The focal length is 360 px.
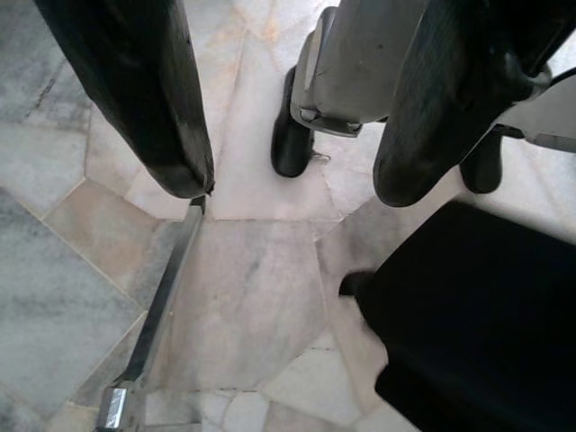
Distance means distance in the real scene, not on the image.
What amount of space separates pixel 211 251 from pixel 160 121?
0.60 metres

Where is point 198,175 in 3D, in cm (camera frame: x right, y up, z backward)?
(-2.1, 1.2, -8.6)

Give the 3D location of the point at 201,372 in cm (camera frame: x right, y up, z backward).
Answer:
(-15.4, -27.3, -65.6)

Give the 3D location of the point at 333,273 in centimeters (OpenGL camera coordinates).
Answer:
(8.8, -9.1, -65.7)

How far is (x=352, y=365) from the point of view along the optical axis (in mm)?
671

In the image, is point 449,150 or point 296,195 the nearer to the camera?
point 449,150

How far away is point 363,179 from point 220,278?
314 millimetres

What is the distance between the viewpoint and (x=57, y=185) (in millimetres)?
640

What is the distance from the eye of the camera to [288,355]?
0.67m

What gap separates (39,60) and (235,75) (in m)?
0.34

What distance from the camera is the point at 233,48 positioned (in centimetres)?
61.7

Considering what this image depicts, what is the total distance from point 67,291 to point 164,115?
0.70m

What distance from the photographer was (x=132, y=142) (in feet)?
0.22

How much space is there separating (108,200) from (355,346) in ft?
1.73

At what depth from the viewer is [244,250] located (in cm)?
65.4

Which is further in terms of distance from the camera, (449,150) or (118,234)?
(118,234)

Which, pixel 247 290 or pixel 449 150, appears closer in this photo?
pixel 449 150

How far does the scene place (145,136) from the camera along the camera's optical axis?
0.216 ft

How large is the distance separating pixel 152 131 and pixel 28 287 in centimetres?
73.5

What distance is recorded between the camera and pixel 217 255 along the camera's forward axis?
2.146 ft

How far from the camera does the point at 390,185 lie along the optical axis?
9.6 cm
